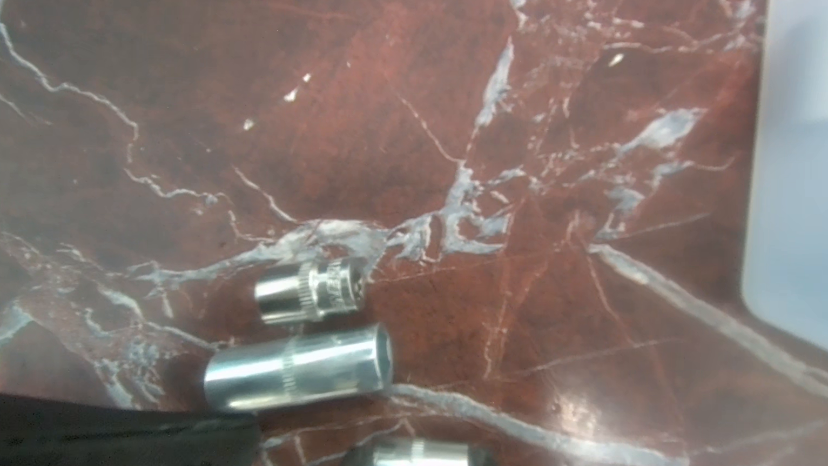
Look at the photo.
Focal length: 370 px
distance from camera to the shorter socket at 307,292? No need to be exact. 10 centimetres.
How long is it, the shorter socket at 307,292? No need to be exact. 3 centimetres.
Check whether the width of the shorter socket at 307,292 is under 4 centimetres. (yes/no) Yes.
